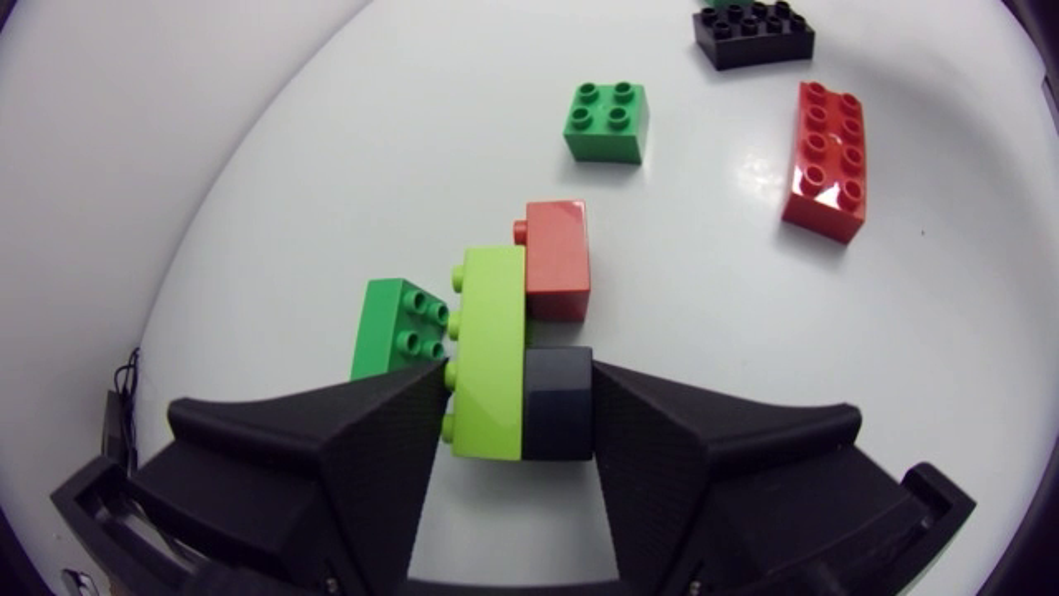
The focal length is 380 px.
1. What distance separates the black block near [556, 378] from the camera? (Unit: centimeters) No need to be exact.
10
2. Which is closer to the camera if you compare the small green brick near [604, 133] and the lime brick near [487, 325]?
lime brick
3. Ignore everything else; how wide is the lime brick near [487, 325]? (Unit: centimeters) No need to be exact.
2
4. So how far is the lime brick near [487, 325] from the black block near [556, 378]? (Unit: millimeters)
25
